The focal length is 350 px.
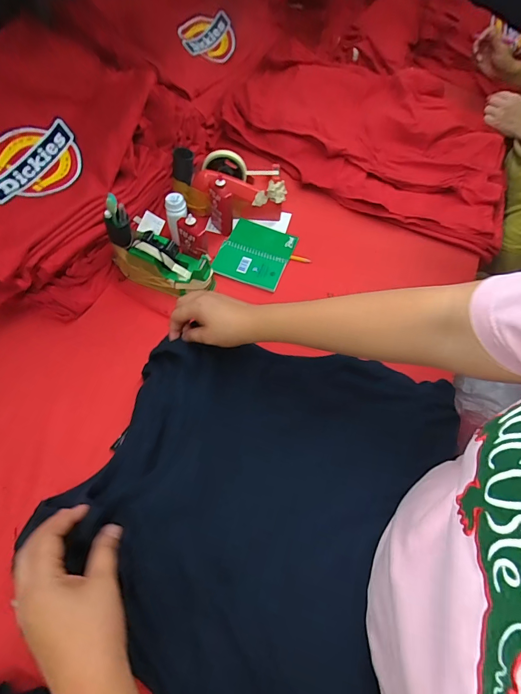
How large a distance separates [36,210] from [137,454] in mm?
424

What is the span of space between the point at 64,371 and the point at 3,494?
0.197 meters

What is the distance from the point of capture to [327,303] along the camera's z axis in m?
0.430

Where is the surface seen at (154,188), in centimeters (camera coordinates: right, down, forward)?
(-21.2, -31.6, 70.3)

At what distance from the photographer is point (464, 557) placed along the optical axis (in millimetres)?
233

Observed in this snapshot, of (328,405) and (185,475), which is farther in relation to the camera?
(328,405)

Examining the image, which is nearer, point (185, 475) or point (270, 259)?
point (185, 475)

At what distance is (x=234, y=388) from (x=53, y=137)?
22.88 inches

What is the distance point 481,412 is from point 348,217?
0.515 metres

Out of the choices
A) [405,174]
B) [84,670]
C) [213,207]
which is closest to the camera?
[84,670]

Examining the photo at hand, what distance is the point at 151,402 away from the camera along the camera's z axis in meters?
0.504

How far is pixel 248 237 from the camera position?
2.380 ft

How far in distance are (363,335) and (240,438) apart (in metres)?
0.230

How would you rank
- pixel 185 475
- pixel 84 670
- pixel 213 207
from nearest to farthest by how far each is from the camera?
pixel 84 670, pixel 185 475, pixel 213 207

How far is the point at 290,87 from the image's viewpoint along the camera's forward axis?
835 millimetres

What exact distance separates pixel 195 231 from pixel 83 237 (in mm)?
183

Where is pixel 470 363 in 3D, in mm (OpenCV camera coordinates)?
(209, 17, 352)

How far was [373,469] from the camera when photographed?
49.9 centimetres

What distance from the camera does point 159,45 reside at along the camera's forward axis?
2.625ft

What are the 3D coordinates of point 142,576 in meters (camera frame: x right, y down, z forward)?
(-0.135, 0.263, 0.406)

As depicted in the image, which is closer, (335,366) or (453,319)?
(453,319)

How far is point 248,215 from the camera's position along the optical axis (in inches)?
29.72

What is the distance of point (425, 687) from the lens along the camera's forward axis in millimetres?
218
